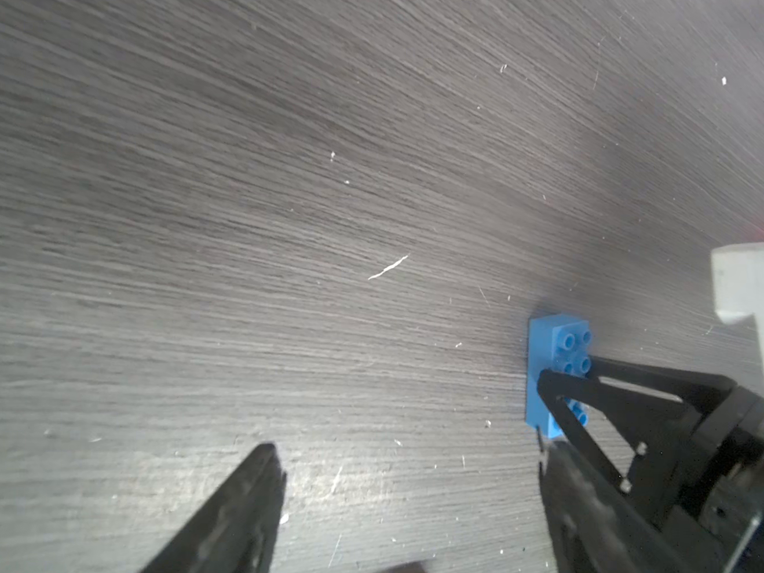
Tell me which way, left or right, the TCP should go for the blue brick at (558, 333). Right.
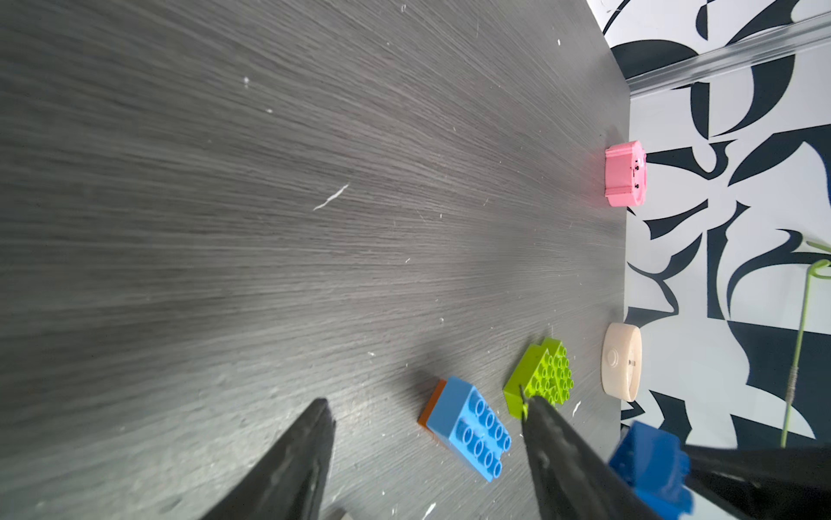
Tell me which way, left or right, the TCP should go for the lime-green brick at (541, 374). Right.
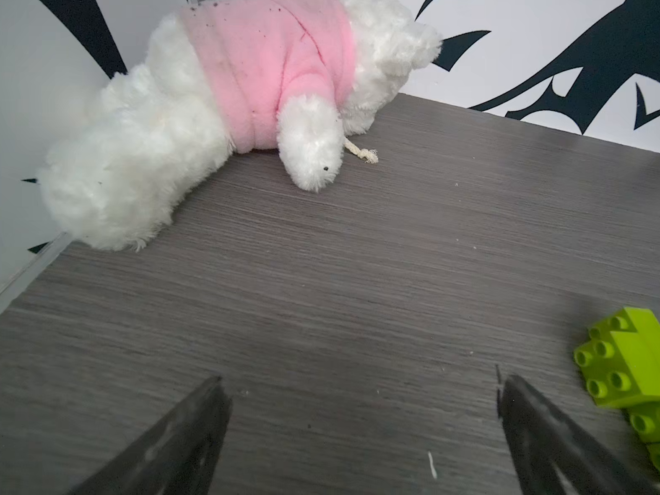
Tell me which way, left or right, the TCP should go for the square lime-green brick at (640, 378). Right.
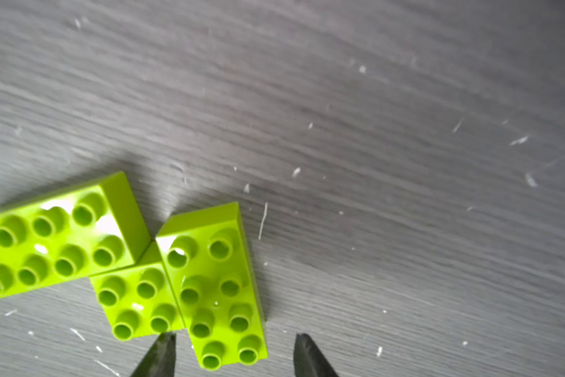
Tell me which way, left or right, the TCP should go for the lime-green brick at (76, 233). Left.
